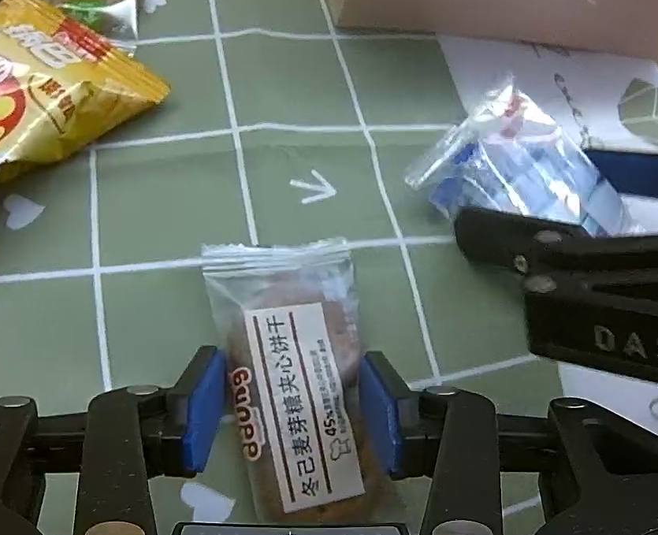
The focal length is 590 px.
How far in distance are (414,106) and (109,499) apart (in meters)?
0.20

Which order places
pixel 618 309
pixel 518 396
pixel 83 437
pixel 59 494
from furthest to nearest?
pixel 518 396
pixel 59 494
pixel 618 309
pixel 83 437

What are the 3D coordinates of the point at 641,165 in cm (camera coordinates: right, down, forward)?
(12.1, -3.7, 20.3)

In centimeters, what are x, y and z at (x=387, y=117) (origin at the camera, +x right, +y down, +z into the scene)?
(2.3, -5.8, 22.3)

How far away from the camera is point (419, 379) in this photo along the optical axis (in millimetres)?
183

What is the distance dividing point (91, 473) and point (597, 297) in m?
0.11

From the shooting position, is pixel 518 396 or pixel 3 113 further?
pixel 518 396

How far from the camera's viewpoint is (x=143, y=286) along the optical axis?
0.566 feet

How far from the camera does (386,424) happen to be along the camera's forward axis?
0.364 feet

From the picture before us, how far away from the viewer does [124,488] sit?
0.234 ft

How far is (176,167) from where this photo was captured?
19.1cm

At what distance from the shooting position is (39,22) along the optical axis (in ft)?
0.61

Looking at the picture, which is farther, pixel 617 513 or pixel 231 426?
pixel 231 426

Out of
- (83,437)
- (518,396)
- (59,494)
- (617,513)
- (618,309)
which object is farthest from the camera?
(518,396)

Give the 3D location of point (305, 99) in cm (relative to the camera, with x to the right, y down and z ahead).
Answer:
(-0.8, -6.3, 21.5)

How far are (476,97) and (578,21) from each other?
0.08 metres

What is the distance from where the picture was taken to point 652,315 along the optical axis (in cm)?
11.1

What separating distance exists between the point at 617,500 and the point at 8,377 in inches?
6.09

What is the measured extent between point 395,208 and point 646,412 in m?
0.13

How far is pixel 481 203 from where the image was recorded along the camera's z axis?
19.9 cm

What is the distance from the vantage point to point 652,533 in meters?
0.06

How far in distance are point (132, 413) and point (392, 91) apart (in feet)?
0.58

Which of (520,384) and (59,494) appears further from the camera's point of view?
(520,384)
